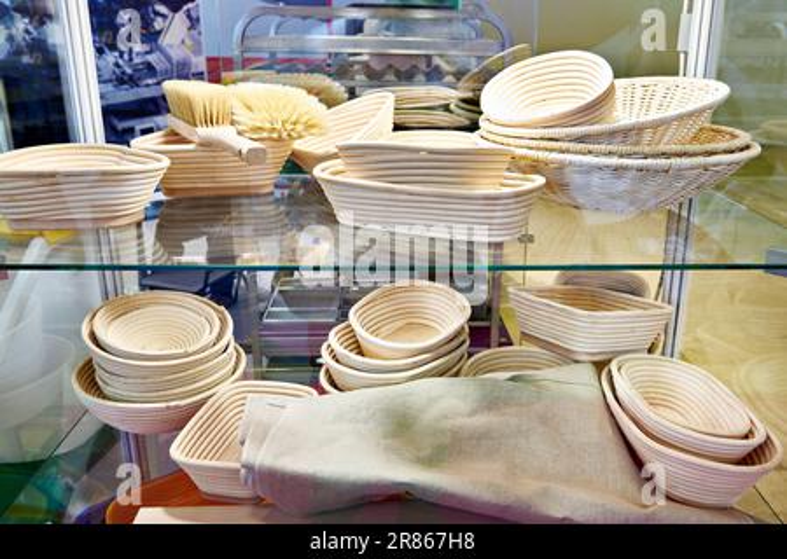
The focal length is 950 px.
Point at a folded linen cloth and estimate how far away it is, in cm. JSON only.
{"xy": [459, 449], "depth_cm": 120.1}
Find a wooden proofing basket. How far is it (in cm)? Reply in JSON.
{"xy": [431, 207], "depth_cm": 116.4}
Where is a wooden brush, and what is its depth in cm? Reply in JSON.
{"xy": [208, 119], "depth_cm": 129.8}
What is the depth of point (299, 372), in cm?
150.8
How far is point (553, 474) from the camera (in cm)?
118.6
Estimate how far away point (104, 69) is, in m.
1.47
